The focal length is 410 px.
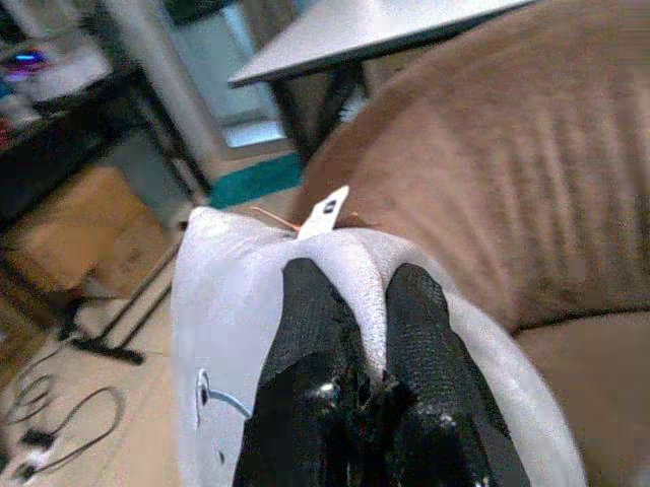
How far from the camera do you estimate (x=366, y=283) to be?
76mm

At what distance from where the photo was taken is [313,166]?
1.613 feet

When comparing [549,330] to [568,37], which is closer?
[568,37]

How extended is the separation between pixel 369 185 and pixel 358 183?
0.48 inches

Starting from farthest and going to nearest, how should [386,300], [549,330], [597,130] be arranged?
[549,330], [597,130], [386,300]

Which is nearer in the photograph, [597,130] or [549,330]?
[597,130]

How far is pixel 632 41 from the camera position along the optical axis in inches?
17.05

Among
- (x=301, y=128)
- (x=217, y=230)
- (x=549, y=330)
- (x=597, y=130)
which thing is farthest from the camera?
(x=301, y=128)

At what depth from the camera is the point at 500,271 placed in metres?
0.504

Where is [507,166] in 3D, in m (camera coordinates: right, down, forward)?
(0.205, -0.083, 0.470)

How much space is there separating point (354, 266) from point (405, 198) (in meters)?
0.383

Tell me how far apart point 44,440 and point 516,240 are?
1.288 meters

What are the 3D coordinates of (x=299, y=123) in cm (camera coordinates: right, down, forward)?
(-5.8, -23.7, 83.8)

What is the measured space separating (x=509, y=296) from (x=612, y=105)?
244mm

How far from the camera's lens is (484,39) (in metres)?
0.490

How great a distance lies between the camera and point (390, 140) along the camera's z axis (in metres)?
0.467

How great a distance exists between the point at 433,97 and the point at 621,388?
1.302 ft

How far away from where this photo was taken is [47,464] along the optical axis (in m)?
1.092

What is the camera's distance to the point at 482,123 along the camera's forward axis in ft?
1.532

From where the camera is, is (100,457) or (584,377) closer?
(584,377)

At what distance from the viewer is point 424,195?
0.459 metres

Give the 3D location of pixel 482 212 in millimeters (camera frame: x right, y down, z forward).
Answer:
(181, -31, 480)

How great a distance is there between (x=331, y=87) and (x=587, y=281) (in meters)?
0.637
